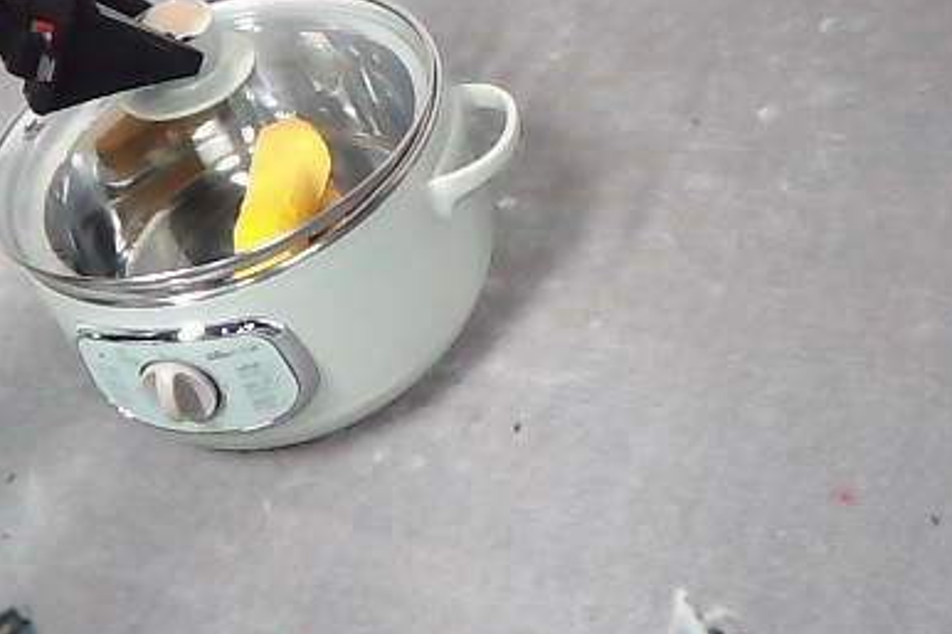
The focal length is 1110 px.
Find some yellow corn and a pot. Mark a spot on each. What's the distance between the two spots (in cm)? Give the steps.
Yellow corn: pixel (282, 181), depth ≈ 60.4 cm
Pot: pixel (282, 255), depth ≈ 48.6 cm
Gap across the image ≈ 5.9 cm
Depth gap = 60.4 - 48.6 = 11.8 cm
Straight-line distance = sqrt(gap across the image^2 + depth gap^2) = sqrt(5.9^2 + 11.8^2) = 13.2 cm
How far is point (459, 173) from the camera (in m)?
0.52
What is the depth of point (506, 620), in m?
0.51
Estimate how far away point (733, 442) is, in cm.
52.6
